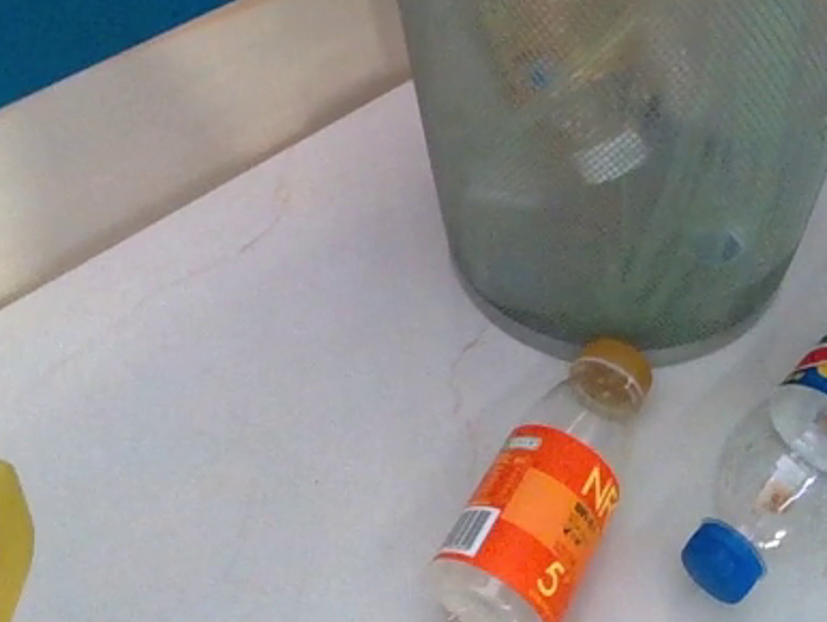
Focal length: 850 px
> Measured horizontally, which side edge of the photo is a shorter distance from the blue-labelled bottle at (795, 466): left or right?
right
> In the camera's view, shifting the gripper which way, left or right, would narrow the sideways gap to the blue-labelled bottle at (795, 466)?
right
